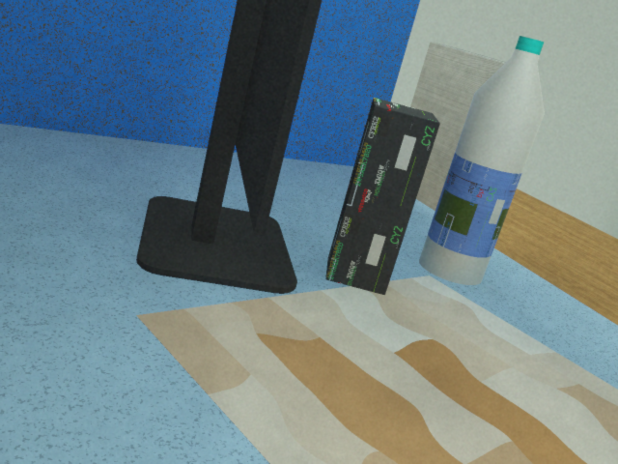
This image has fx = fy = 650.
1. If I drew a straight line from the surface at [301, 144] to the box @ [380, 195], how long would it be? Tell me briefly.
Best guess: 567 mm.
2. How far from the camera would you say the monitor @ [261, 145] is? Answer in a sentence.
That's 510 mm.
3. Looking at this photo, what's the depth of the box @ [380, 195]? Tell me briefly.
704 mm, roughly.
